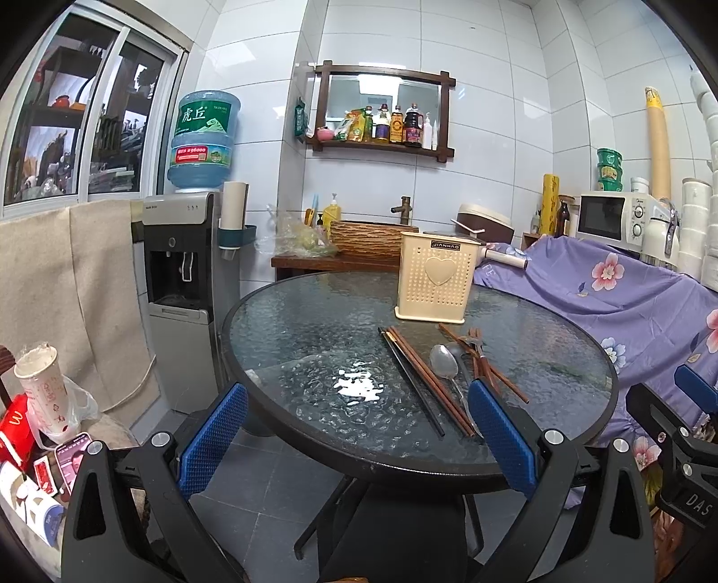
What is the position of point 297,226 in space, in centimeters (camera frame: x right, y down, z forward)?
(-24.8, -30.4, 106.8)

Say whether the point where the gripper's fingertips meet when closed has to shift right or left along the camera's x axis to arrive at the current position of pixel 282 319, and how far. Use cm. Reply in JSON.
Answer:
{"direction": "left", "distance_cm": 13.1}

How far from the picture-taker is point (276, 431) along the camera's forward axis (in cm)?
23.6

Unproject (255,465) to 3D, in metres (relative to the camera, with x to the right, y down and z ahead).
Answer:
(-0.384, 0.607, 0.840)

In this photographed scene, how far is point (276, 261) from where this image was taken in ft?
3.37

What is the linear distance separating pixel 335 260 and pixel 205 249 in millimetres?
482

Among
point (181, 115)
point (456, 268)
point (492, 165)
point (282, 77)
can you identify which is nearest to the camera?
point (456, 268)

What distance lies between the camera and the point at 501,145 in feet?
4.07

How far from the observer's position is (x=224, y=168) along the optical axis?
86.0 cm

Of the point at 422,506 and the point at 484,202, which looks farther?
the point at 484,202

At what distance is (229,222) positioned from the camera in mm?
832

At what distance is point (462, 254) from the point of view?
1.492 ft

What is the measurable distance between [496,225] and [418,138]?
0.57 metres

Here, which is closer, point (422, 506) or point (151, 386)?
point (422, 506)

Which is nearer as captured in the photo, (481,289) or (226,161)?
(481,289)

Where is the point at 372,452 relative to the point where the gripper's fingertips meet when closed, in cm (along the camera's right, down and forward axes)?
(1.1, 8.9, 7.1)

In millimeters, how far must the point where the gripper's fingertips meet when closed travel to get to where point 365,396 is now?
166

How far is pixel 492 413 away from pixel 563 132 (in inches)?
72.74

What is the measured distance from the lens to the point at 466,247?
450mm

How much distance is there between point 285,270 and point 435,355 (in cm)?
88.7

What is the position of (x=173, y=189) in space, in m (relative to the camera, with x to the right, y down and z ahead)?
(-0.746, -0.454, 0.858)

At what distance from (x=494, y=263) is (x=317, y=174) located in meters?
0.99

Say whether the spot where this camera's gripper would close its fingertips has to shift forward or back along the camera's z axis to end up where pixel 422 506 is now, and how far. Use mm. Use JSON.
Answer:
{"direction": "forward", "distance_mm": 83}

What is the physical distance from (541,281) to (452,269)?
678 millimetres

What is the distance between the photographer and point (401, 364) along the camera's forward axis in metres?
0.34

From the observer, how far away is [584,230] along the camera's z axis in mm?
942

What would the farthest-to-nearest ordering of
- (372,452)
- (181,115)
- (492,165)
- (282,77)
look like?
(492,165)
(282,77)
(181,115)
(372,452)
